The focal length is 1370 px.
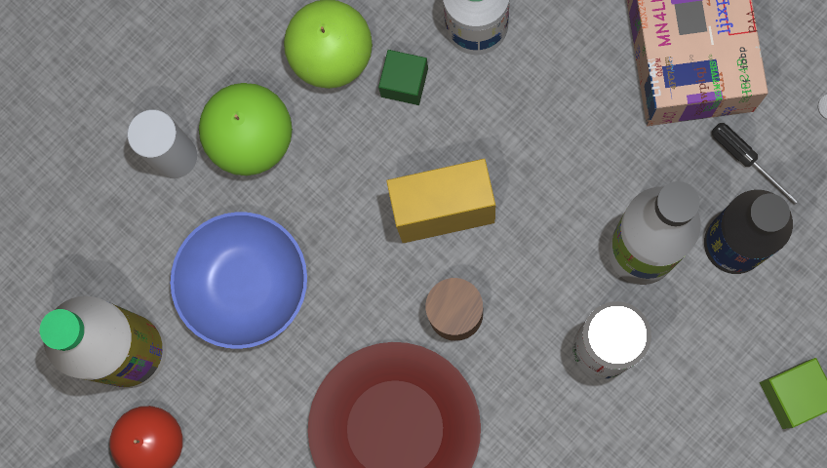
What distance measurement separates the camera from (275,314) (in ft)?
3.97

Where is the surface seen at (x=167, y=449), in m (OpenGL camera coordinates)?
(-0.207, -0.182, -1.157)

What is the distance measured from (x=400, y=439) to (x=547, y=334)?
158 millimetres

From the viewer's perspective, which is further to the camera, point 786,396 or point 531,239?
point 531,239

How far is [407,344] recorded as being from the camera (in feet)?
3.92

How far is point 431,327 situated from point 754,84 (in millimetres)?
347

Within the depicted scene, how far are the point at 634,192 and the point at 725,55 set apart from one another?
0.14 m

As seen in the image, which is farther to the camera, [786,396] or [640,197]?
[786,396]

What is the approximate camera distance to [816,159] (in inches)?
47.94

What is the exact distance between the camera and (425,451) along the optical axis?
1189 millimetres

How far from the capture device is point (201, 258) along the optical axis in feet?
4.00

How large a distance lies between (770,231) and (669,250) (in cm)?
8.0

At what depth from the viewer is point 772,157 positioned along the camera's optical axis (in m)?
1.22

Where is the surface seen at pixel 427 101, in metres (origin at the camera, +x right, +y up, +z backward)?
(0.013, 0.120, -1.245)

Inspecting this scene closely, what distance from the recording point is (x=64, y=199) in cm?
124.7

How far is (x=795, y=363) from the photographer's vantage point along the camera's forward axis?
1189 millimetres

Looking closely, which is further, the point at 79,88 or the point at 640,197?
the point at 79,88
